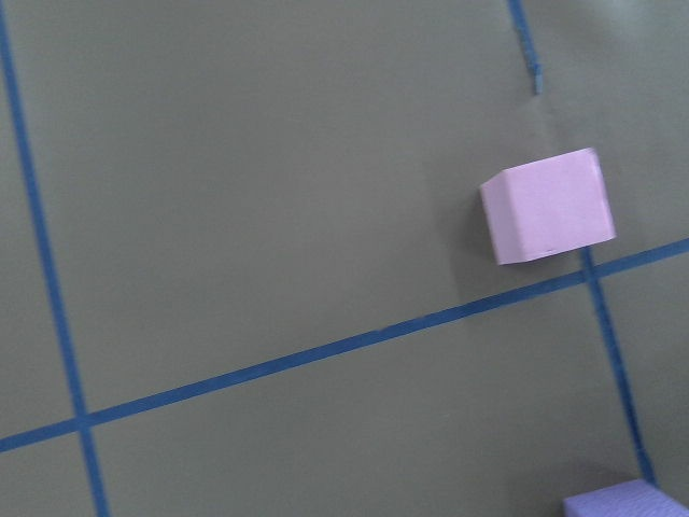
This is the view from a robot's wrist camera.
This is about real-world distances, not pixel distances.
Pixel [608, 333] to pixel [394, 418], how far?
It's about 17.0cm.
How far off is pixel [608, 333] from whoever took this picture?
It's roughly 36.7cm from the lens.
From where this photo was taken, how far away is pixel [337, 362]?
The depth is 35.9cm.
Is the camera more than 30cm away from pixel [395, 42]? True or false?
True.
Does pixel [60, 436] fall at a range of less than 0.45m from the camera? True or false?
True.
